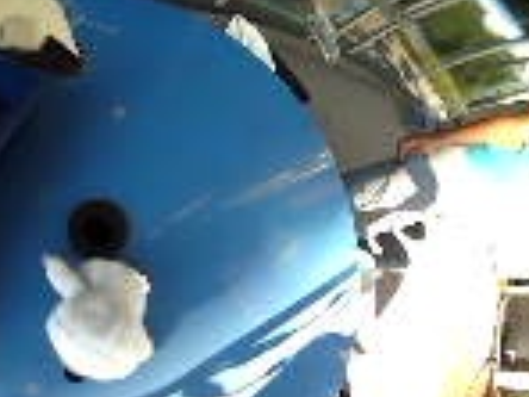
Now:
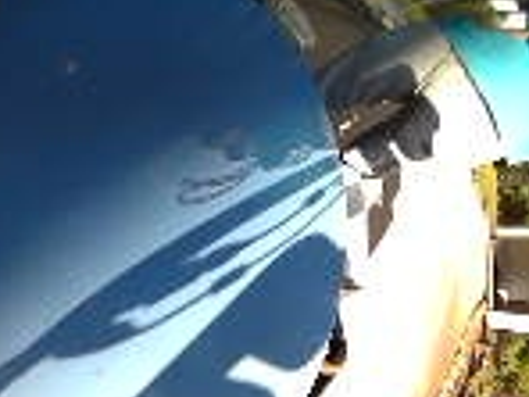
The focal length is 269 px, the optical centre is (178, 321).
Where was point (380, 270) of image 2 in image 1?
[386, 330]
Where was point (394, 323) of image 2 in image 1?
[399, 382]
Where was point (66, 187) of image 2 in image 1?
[198, 286]
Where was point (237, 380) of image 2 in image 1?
out of view
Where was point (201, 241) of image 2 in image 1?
[268, 325]
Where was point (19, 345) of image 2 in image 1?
[160, 381]
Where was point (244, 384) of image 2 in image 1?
out of view
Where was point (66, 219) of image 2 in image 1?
[196, 307]
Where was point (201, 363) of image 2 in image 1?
out of view
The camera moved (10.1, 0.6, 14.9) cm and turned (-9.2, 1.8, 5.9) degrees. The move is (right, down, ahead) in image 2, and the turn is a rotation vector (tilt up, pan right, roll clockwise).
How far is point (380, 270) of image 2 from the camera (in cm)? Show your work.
In image 1: (386, 330)
Lens distortion: too large to triangulate
Estimated depth ≈ 192.2 cm
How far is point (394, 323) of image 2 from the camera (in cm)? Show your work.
In image 1: (399, 382)
Lens distortion: too large to triangulate
Estimated depth ≈ 214.3 cm
